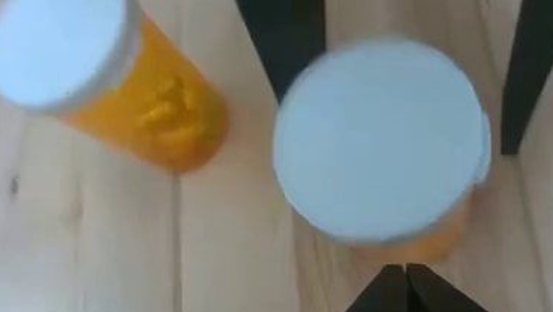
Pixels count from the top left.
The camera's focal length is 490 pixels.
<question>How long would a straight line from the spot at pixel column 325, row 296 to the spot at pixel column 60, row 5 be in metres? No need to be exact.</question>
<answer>0.11 metres</answer>
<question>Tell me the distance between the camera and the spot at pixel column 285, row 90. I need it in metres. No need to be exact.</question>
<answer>0.12 metres</answer>
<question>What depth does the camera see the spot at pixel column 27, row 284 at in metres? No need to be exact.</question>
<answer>0.20 metres</answer>
